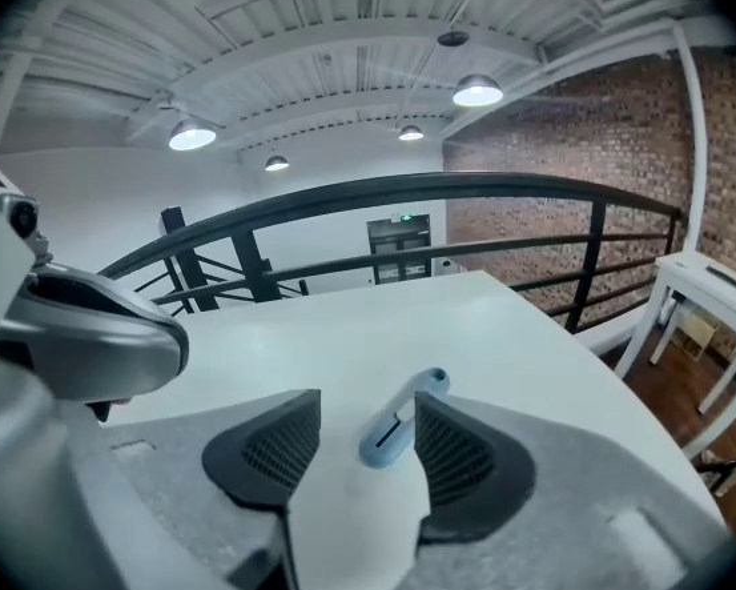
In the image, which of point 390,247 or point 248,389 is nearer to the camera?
point 248,389

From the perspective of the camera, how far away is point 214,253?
447.0 centimetres

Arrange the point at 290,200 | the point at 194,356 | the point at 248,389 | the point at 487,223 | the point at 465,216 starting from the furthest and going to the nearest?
the point at 465,216, the point at 487,223, the point at 290,200, the point at 194,356, the point at 248,389

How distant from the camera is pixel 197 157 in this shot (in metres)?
3.309

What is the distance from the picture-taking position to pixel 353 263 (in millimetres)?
608

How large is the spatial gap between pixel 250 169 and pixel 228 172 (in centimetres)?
68.6

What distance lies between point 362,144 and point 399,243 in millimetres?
3143

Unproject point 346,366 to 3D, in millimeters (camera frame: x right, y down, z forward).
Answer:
(-24, 82, 222)

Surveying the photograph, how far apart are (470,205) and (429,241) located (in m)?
2.062

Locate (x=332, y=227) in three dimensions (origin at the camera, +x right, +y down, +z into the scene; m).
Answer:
(-1.037, -1.966, 5.614)

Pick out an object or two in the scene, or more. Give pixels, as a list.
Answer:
- knife [399, 426]

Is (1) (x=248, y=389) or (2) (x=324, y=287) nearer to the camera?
(1) (x=248, y=389)

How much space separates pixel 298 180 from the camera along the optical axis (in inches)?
201.29

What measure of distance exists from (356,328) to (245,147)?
6744 mm

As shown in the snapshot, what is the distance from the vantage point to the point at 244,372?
226 mm

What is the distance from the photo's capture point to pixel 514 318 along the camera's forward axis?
25.2 centimetres

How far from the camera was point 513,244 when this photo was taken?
23.65 inches

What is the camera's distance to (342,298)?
371 millimetres
